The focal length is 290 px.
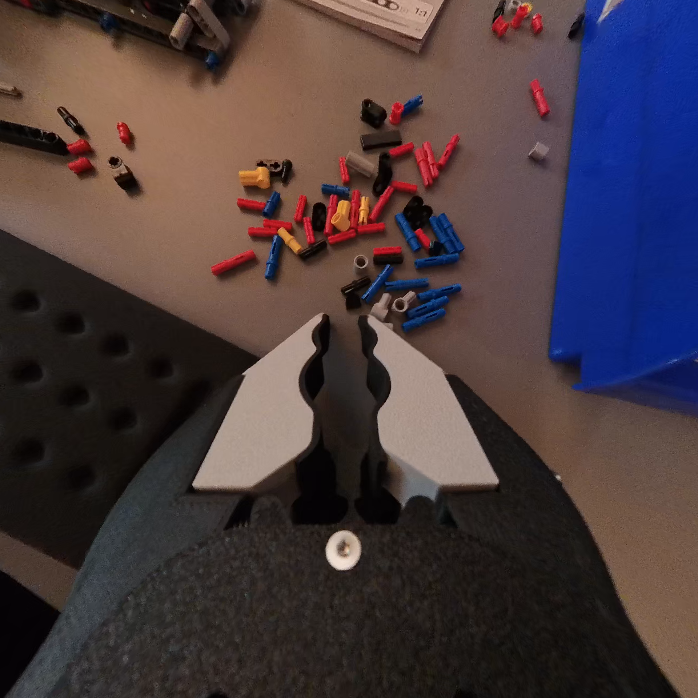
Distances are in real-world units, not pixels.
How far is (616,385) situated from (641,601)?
0.118 meters

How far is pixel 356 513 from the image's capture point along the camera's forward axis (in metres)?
0.139

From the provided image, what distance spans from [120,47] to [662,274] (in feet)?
0.984

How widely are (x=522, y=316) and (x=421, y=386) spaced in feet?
0.352

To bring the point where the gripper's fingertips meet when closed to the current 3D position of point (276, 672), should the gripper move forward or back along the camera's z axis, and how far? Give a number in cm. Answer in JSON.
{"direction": "back", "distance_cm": 11.4}

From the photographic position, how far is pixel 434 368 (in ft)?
0.322

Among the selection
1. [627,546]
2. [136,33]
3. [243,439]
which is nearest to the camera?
[243,439]

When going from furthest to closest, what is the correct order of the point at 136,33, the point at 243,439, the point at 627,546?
1. the point at 136,33
2. the point at 627,546
3. the point at 243,439

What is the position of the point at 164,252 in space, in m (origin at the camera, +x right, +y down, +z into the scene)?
(-0.098, -0.051, 0.156)

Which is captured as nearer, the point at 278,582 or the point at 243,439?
the point at 278,582

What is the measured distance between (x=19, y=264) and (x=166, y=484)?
146mm

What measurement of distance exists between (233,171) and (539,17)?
0.748ft

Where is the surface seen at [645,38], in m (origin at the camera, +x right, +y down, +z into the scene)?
(0.137, -0.143, 0.135)

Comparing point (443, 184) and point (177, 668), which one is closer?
point (177, 668)

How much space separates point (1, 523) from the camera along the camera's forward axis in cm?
10.6

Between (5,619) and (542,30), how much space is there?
43.5 cm

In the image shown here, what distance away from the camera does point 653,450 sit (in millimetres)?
153

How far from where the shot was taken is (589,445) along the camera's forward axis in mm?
151

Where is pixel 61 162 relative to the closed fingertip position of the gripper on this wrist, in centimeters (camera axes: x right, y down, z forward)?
(-15.7, -8.7, 0.9)

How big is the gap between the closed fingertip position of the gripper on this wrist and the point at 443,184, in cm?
10.2

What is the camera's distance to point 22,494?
0.357 feet

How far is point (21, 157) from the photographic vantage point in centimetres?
16.0

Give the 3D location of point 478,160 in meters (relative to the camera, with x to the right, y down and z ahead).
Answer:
(0.079, -0.115, 0.179)

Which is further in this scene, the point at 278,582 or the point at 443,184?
the point at 443,184

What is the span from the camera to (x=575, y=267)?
15.0cm

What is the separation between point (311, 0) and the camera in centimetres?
18.8

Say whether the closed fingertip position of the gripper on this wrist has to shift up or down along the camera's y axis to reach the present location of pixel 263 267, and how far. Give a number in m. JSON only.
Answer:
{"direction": "up", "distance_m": 0.029}
